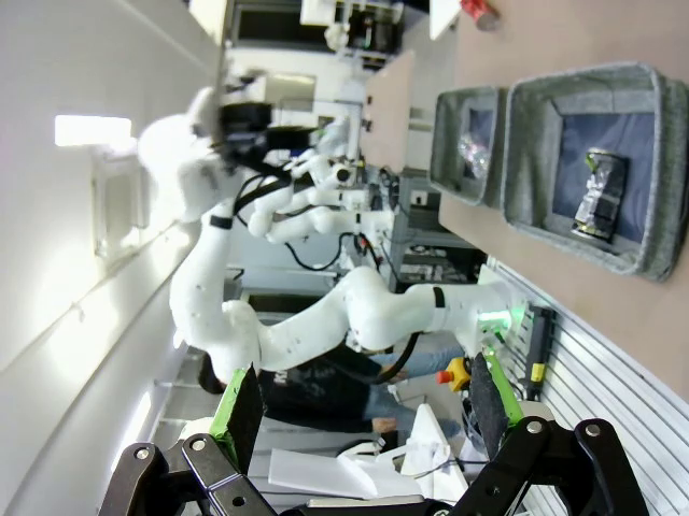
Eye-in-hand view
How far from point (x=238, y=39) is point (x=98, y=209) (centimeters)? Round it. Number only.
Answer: 377
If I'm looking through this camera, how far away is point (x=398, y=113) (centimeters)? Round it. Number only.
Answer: 187
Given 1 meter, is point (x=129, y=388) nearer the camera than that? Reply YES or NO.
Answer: NO
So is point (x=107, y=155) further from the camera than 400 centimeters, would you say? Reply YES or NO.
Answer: NO
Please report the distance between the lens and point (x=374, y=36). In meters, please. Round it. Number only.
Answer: 4.15
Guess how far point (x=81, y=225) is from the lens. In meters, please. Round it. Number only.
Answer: 2.12
